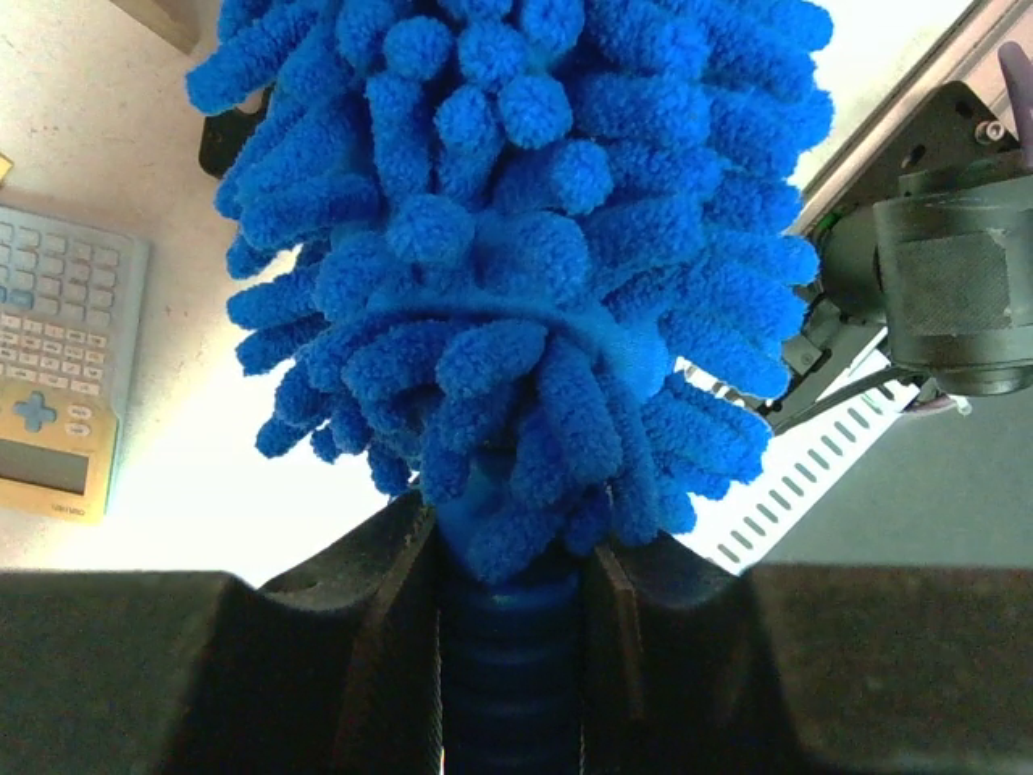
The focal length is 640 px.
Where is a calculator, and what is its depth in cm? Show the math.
Location: (73, 278)
Edges: (33, 513), (75, 225)
Apparent size = √((75 − 33)² + (513 − 225)²) = 291 px
True size ≈ 15.9 cm
Depth = focal length × true size ÷ apparent size = 640 × 15.9 ÷ 291 = 35.0 cm
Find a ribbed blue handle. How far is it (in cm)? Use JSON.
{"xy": [510, 638], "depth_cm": 9.6}
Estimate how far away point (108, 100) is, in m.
0.321
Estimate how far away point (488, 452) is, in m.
0.097
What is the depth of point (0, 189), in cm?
32.5
